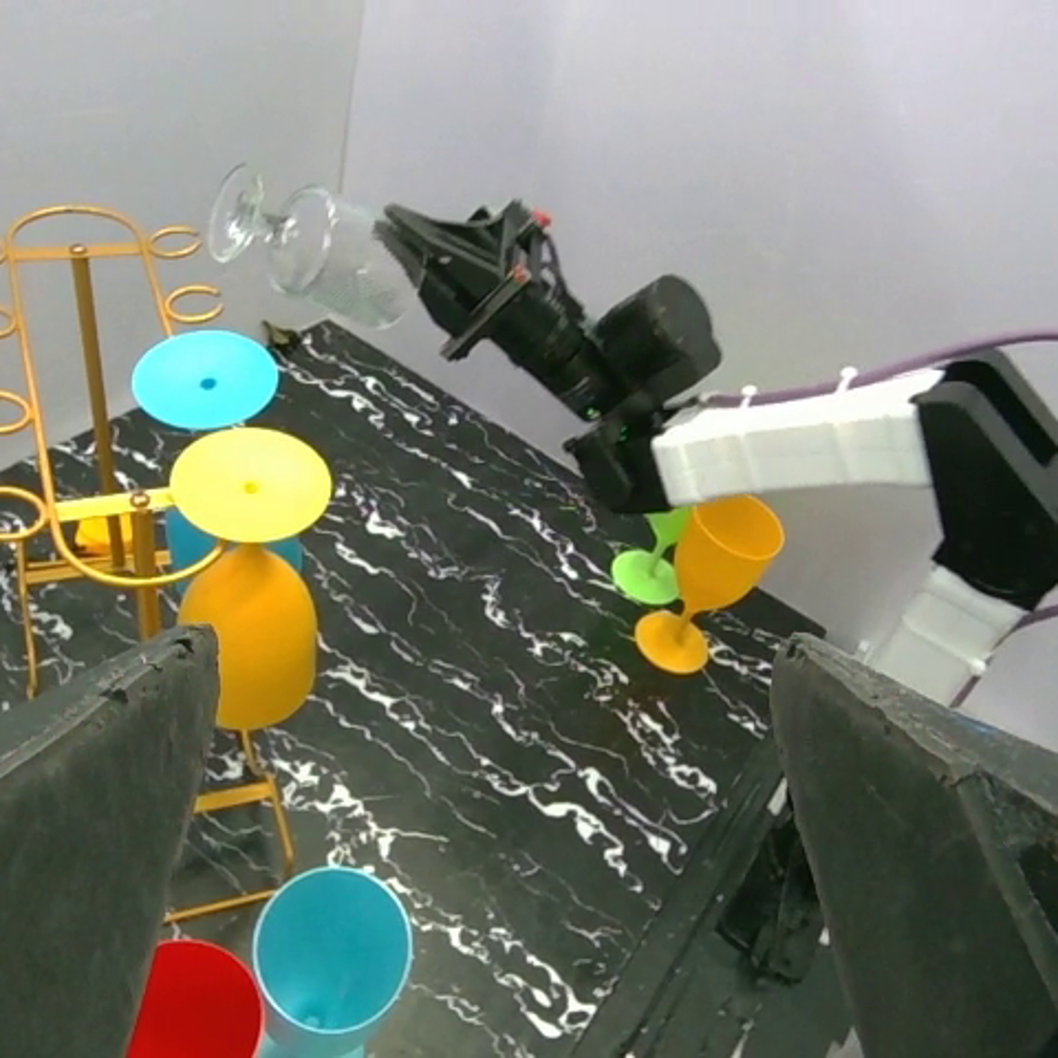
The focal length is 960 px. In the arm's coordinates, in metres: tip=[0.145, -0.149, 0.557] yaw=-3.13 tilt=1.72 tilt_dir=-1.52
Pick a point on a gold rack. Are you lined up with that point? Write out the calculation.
Gold rack: pixel (142, 567)
Spot straight below the gripper: below the picture
Gap right in the picture ≈ -0.123 m
Gap up in the picture ≈ 0.255 m
Picture right, in the arm's axes = (cos(yaw), sin(yaw)) = (cos(-3.13), sin(-3.13)) = (-1.000, -0.012)
Picture up, in the arm's axes = (-sin(yaw), cos(yaw)) = (0.012, -1.000)
Move = gap right × picture right + gap up × picture up = -0.123 × (-1.000, -0.012) + 0.255 × (0.012, -1.000) = (0.126, -0.254) m
Goal = tip + move = (0.145, -0.149) + (0.126, -0.254) = (0.271, -0.403) m
Distance to move = √(0.126² + (-0.254)²) = 0.284 m
Lined up (within 0.02 m)? 0.284 ≥ 0.02, so no
